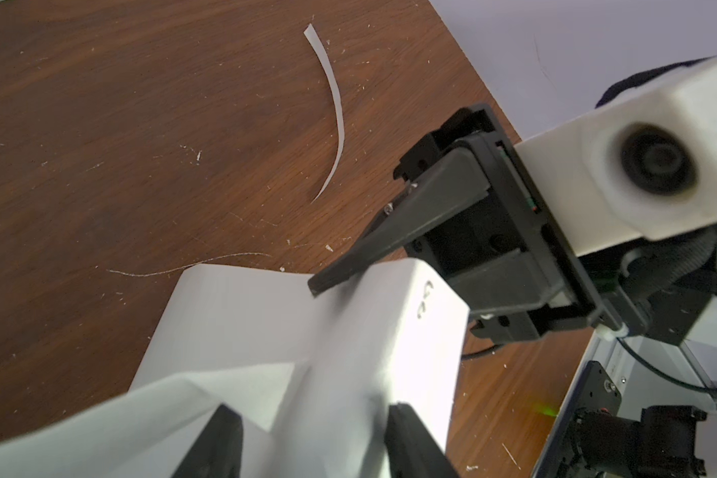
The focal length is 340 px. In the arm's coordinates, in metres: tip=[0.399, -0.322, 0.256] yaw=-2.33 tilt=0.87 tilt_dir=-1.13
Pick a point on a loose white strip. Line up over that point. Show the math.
Loose white strip: pixel (324, 63)
Where the gripper would land: (312, 408)
Offset right in the picture ~ 0.110 m
Offset up in the picture ~ 0.325 m
Picture right, in the arm's axes = (cos(yaw), sin(yaw)) = (cos(-2.33), sin(-2.33)) = (-0.688, -0.725)
Picture up, in the arm's axes = (-sin(yaw), cos(yaw)) = (0.725, -0.688)
Move = offset right * picture right + offset up * picture up = 0.110 * (-0.688, -0.725) + 0.325 * (0.725, -0.688) = (0.160, -0.303) m
New position = tip + move = (0.399, -0.322) + (0.160, -0.303) = (0.559, -0.625) m
Length of the move = sqrt(0.160**2 + (-0.303)**2) = 0.343 m
Lined up to begin with (within 0.02 m)? 0.343 >= 0.02, so no
